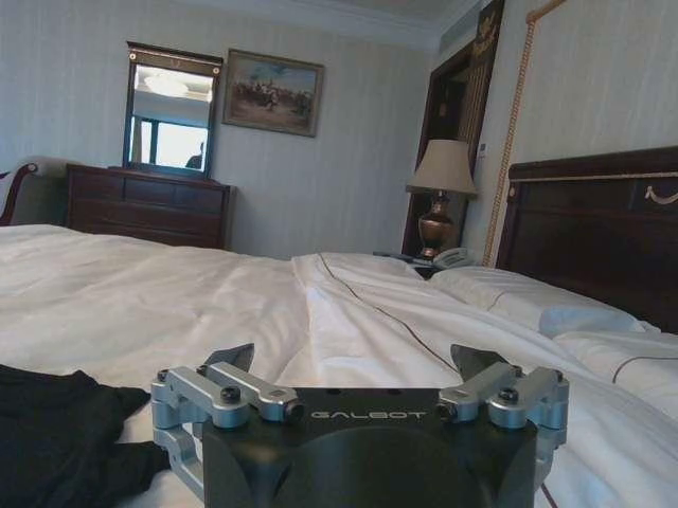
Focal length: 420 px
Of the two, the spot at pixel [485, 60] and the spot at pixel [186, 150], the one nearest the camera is the spot at pixel [485, 60].
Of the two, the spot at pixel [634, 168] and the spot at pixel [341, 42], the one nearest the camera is the spot at pixel [634, 168].
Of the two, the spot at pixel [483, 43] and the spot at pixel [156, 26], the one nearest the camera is the spot at pixel [483, 43].
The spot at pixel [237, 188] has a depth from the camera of 3.64 m.
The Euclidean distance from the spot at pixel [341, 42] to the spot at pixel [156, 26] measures 1.52 m.
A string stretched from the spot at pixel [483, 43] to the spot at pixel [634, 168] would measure 1.69 m.
